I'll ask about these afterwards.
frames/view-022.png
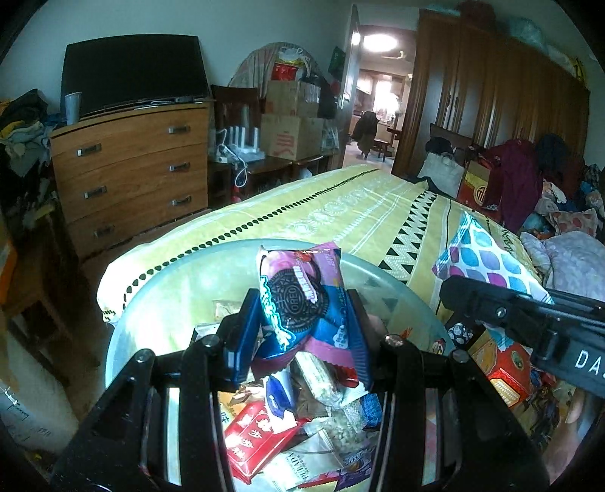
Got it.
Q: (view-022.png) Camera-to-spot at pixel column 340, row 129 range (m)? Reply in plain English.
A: Maybe 2.335 m.
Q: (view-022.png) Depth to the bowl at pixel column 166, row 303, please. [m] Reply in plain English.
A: 0.215 m or so.
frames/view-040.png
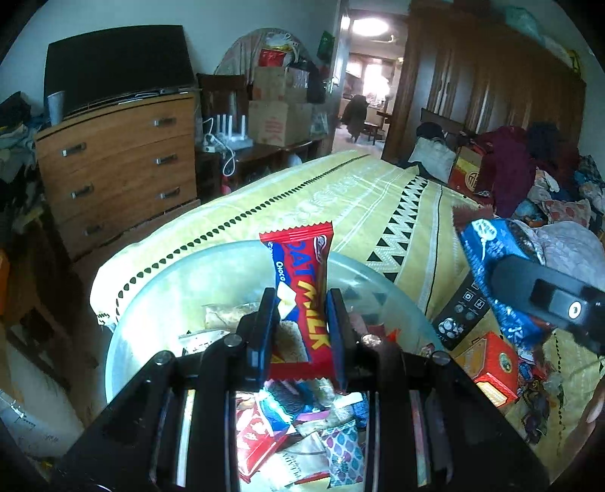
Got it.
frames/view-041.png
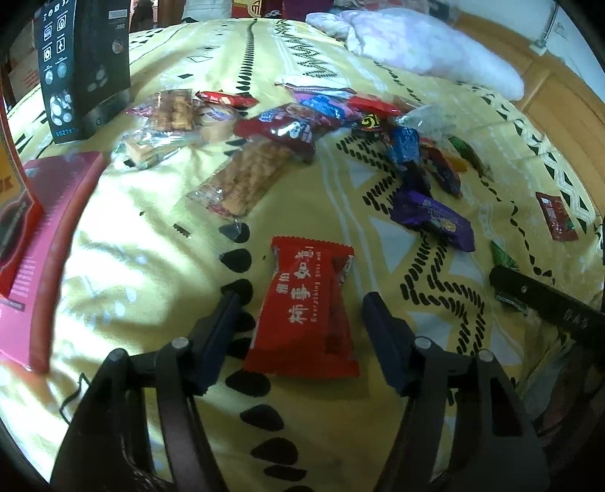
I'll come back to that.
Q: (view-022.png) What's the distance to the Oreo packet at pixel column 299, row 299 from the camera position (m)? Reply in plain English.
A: 0.097 m, roughly.
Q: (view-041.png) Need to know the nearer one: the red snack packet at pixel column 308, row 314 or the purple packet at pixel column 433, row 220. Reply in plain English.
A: The red snack packet.
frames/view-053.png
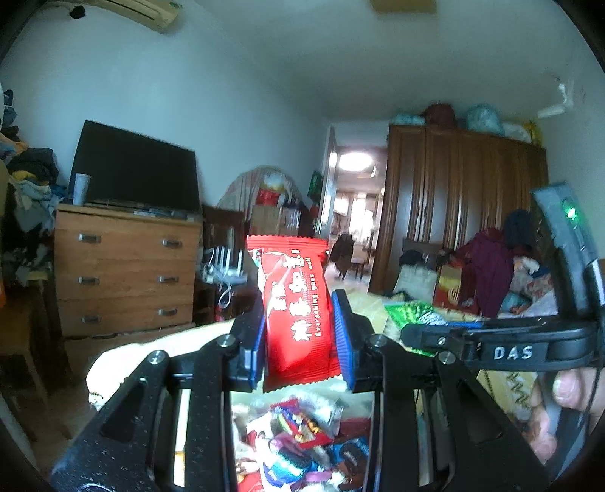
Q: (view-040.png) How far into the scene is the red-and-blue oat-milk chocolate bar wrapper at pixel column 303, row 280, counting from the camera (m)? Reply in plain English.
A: Somewhere near 0.108 m.
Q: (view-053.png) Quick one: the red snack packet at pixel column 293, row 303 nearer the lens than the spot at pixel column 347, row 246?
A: yep
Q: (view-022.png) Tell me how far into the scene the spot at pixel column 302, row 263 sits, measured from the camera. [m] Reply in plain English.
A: That's 0.112 m.
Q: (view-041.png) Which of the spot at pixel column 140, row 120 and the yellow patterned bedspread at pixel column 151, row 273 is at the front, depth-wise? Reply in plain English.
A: That would be the yellow patterned bedspread at pixel column 151, row 273.
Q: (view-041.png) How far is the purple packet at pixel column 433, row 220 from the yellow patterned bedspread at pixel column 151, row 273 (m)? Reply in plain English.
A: Close to 0.187 m.
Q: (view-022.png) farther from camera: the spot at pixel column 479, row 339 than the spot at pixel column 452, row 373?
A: yep
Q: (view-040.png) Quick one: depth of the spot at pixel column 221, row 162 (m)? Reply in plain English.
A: Close to 1.229 m.
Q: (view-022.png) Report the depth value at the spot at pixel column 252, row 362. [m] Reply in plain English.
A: Roughly 0.085 m.
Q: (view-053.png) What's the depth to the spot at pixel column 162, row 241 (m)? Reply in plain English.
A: Close to 0.973 m.
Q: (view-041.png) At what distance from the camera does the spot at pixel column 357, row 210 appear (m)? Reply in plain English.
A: The camera is 0.158 m from the spot at pixel column 357, row 210.
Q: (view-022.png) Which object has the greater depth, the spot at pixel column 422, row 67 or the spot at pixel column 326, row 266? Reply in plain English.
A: My answer is the spot at pixel column 422, row 67.
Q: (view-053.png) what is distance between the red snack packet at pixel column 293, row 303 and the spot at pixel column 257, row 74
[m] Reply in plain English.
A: I'd say 2.374 m.
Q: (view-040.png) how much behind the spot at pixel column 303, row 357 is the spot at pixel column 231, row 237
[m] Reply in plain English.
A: Close to 0.404 m.
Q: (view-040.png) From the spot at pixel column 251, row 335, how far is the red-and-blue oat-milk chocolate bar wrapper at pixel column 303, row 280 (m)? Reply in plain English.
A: That's roughly 0.037 m.
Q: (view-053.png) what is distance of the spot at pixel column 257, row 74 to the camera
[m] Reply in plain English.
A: About 1.792 m.
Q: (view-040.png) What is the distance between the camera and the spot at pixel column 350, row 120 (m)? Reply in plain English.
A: 3.946 m from the camera.
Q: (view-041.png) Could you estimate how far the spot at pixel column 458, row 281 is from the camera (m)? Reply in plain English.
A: I'd say 0.132 m.
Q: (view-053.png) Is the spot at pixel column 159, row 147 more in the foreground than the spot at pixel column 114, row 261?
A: nope
